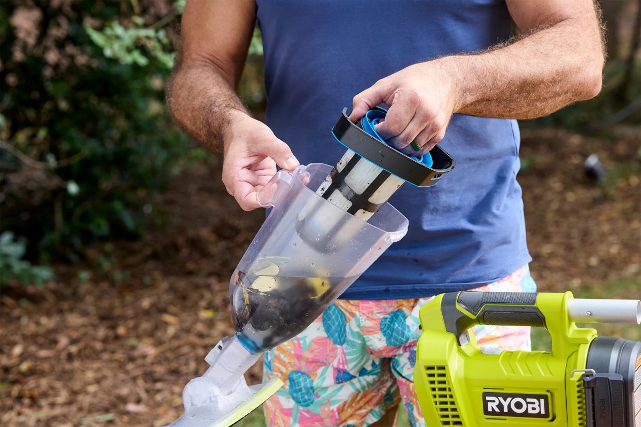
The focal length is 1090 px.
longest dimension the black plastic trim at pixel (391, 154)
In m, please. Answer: 0.13 m.
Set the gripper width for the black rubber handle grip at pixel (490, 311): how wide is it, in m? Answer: Just about 0.04 m.
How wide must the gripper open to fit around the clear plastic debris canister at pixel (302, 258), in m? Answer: Around 0.14 m, I'd say.
